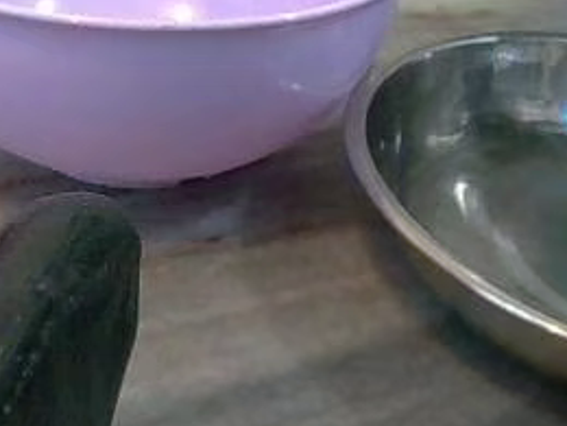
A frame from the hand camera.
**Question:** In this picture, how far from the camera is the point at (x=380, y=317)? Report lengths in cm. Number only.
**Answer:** 20.2

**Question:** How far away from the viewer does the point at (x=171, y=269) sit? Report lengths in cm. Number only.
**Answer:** 21.0

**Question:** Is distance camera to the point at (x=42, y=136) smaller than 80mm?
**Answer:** nope

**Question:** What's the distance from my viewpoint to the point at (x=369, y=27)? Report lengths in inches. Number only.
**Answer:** 8.0

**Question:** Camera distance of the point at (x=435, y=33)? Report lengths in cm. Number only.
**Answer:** 34.8

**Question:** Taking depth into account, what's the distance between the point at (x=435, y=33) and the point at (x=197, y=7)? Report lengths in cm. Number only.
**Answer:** 11.1

